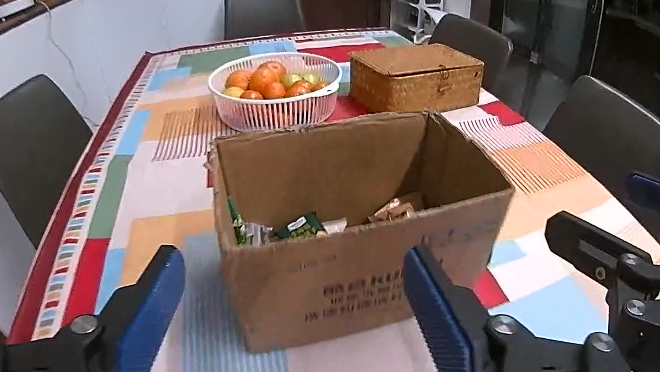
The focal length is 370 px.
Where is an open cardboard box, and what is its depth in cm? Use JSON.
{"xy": [346, 276], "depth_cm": 26.2}
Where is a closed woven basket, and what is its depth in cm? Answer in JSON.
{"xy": [416, 80], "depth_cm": 63.8}
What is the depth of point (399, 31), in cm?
235.1
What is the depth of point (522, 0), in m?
1.543
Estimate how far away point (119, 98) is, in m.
0.862
